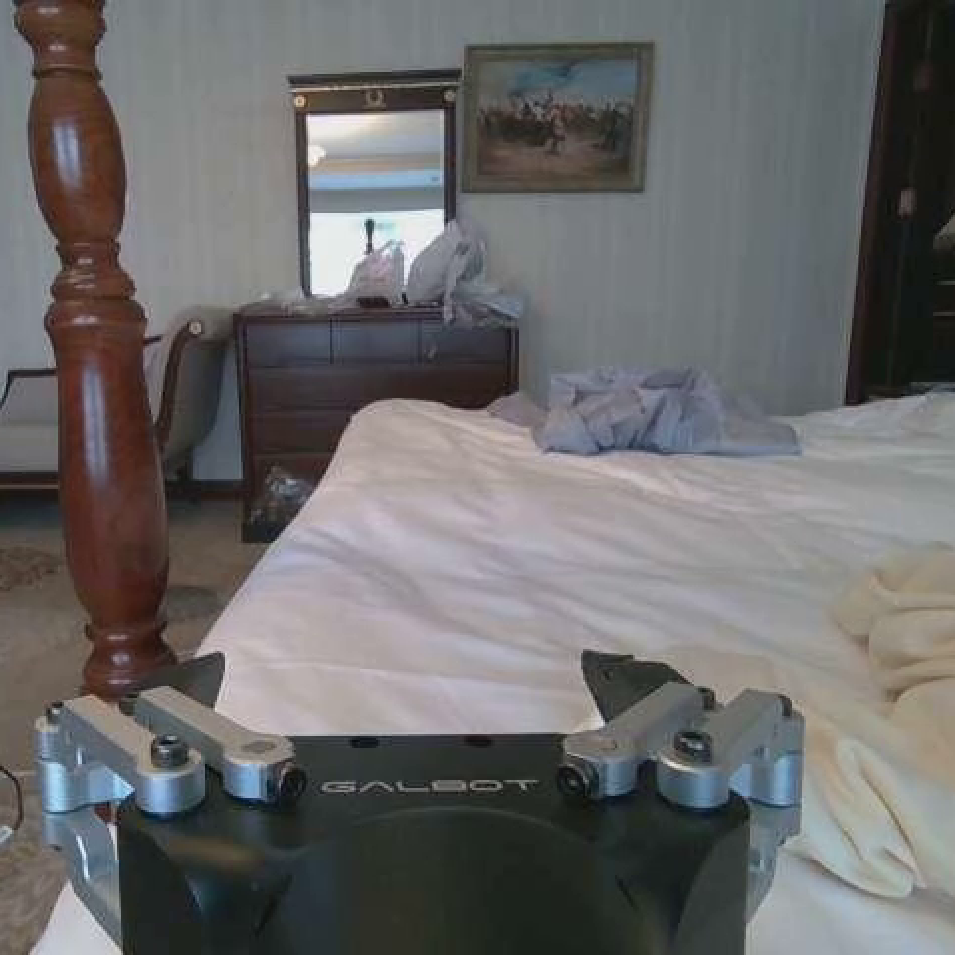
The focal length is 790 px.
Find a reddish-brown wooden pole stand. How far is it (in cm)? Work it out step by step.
Location: (110, 462)
Edges: (54, 350), (143, 340)
Span in the image = √((143 − 54)² + (350 − 340)²) = 90 px
Actual span ≈ 7.8 cm
Depth = focal length × actual span ÷ span in the image = 790 × 7.8 ÷ 90 = 68.5 cm
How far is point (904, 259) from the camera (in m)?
3.348
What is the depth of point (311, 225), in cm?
355.1
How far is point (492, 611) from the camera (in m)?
0.529
